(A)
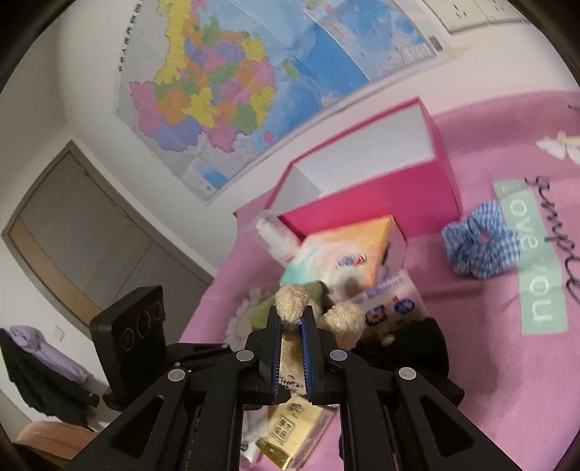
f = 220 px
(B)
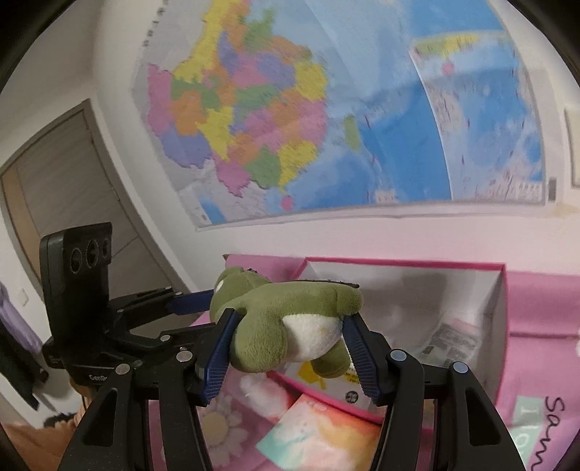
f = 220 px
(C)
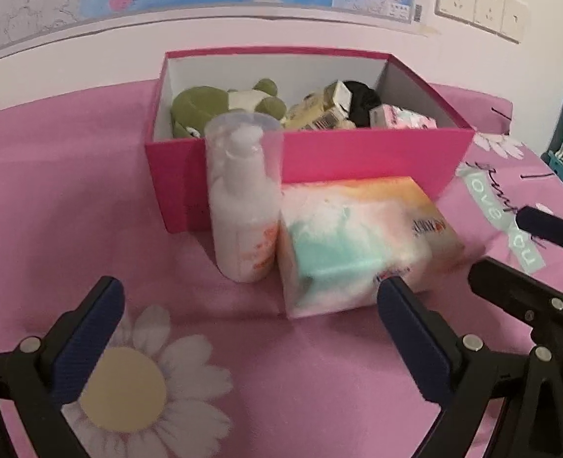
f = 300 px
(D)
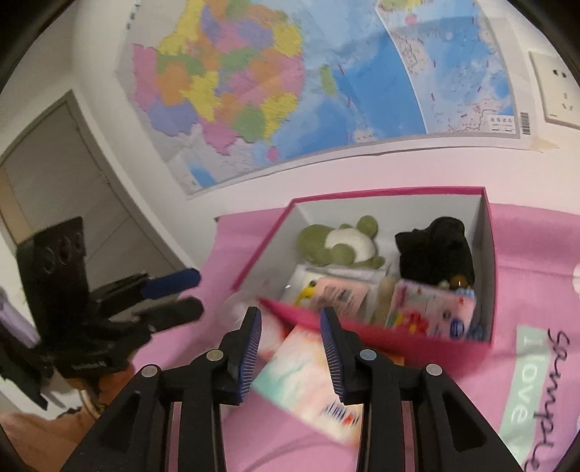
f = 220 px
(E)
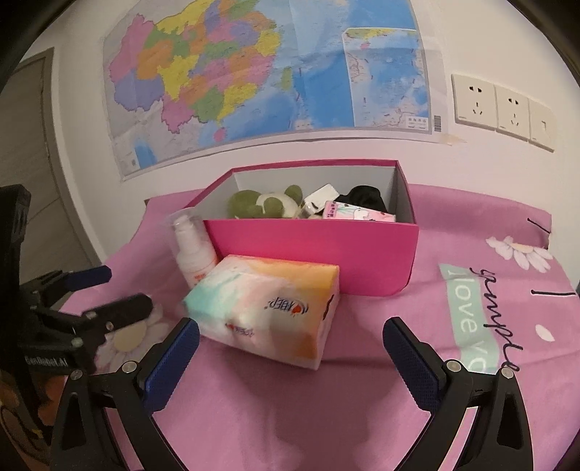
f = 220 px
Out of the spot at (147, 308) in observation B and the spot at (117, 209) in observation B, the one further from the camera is the spot at (117, 209) in observation B.
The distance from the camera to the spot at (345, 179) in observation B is 29 cm.
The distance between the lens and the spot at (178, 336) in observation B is 12 cm.
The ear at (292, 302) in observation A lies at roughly 11 cm from the camera.
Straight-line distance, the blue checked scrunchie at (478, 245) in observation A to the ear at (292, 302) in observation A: 17 cm.
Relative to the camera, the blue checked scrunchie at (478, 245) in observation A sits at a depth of 15 cm.
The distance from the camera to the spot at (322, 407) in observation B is 19 cm.
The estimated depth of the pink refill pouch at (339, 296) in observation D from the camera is 25 cm.
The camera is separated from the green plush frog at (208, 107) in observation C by 28 cm.
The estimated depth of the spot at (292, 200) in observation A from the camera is 41 cm.
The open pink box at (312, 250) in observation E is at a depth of 21 cm.
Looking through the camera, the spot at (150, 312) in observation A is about 16 cm away.
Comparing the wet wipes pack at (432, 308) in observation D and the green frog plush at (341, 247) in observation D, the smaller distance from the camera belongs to the wet wipes pack.
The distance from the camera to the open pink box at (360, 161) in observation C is 22 cm.
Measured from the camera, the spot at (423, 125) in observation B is 18 cm away.
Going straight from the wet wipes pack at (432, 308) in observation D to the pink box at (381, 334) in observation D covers 5 cm.
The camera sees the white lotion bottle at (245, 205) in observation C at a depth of 17 cm.
